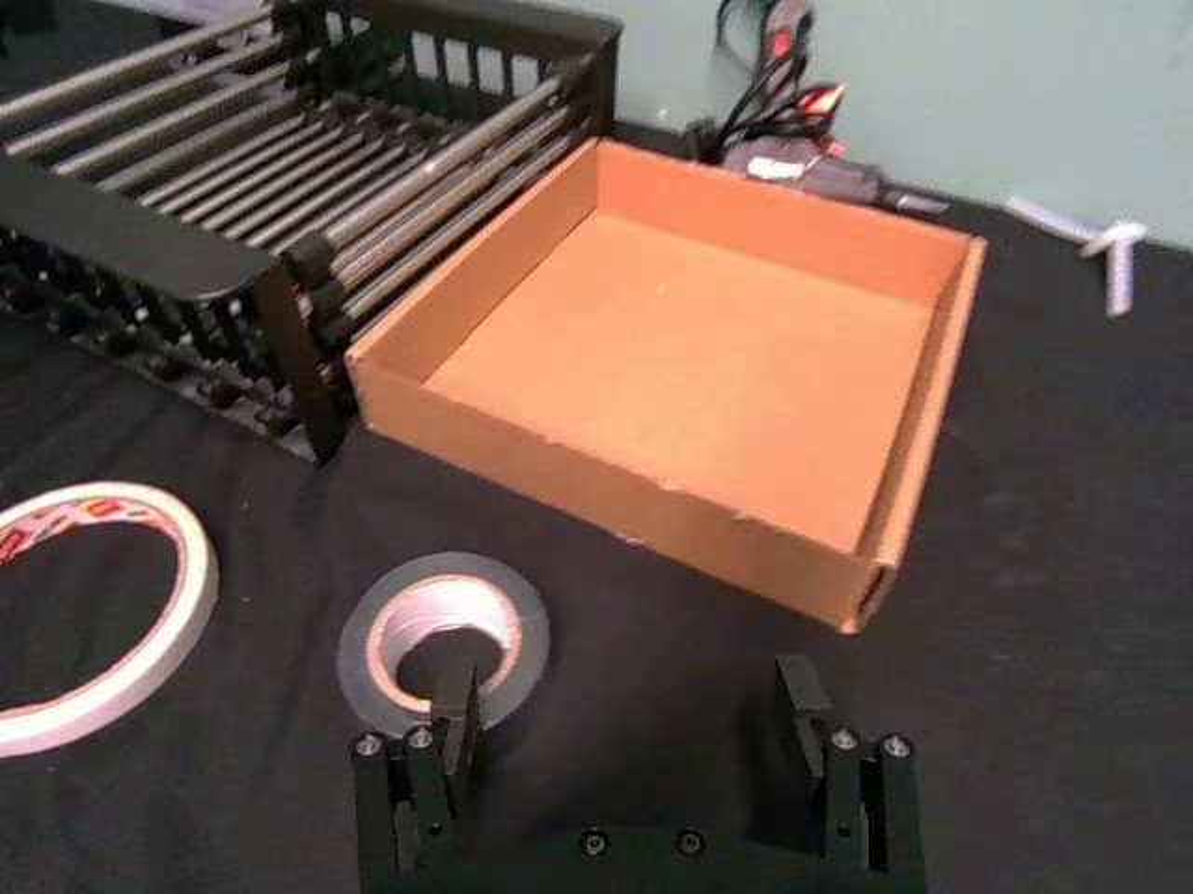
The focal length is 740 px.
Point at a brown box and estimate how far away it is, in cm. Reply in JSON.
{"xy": [698, 358], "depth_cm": 32.8}
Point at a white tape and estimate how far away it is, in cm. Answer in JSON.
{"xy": [163, 507], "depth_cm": 25.5}
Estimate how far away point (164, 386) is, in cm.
30.6
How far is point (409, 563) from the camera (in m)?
0.236
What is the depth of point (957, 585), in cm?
25.2
